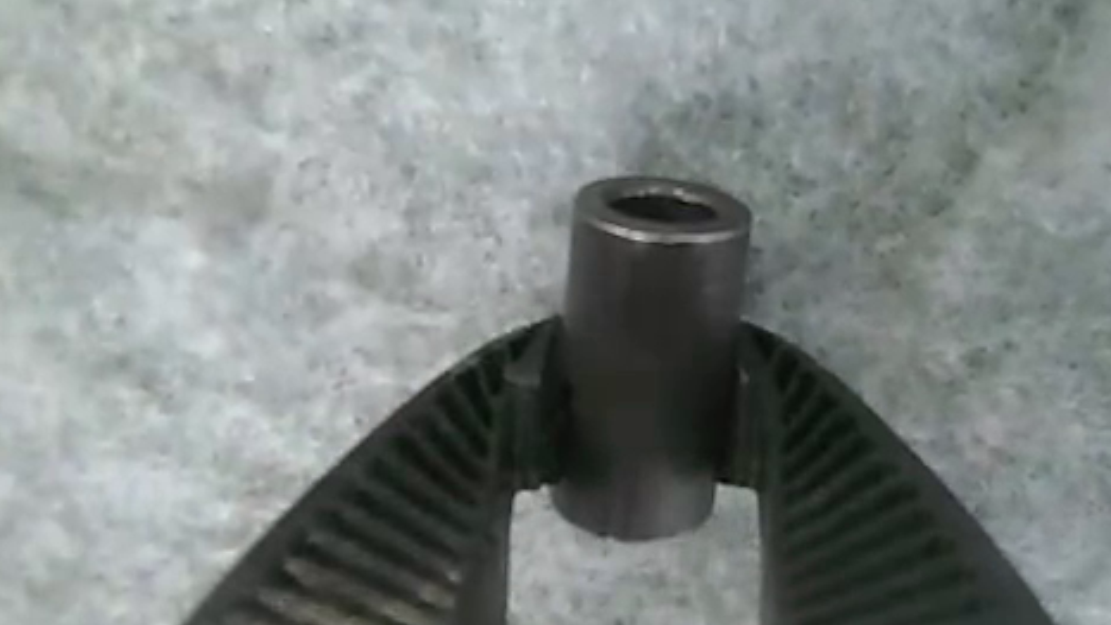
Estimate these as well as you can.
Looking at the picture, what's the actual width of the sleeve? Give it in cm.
about 1.8 cm

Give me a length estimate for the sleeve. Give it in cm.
about 3.9 cm

